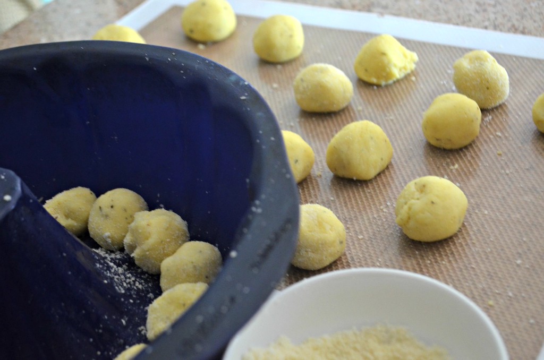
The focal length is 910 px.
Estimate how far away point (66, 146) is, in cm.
47.9
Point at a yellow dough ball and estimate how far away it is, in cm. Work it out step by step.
Location: (431, 208)
Endpoints: (397, 217), (467, 200)
Apparent span = √((467 − 397)² + (217 − 200)²) = 72 px
Physical span ≈ 3.9 cm
Depth = focal length × physical span ÷ apparent span = 910 × 3.9 ÷ 72 = 49.3 cm
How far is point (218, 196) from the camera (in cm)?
43.7
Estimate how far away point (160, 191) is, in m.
0.481
